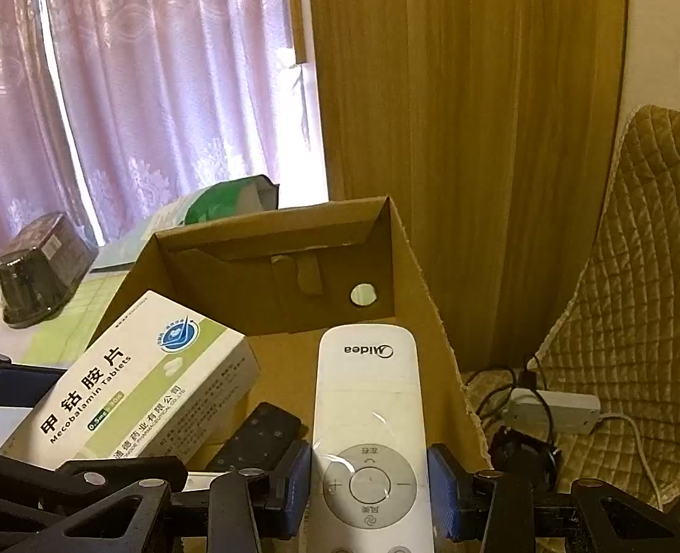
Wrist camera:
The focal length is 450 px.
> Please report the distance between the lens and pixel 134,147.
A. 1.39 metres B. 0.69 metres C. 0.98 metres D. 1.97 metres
A.
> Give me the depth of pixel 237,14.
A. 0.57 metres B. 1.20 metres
B.
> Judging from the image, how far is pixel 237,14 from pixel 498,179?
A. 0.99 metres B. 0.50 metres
A.
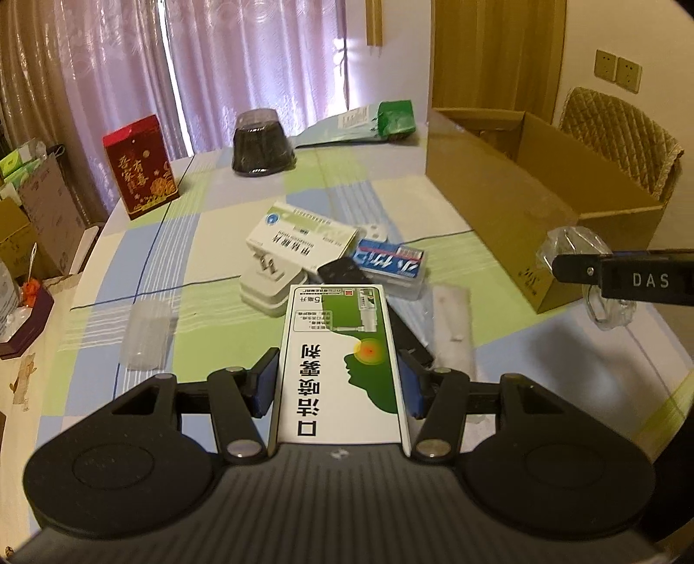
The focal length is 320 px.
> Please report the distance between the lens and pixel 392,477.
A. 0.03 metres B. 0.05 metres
B.
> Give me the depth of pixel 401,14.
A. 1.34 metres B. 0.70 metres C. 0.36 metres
B.
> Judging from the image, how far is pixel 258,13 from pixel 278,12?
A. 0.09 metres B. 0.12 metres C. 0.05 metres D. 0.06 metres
A.
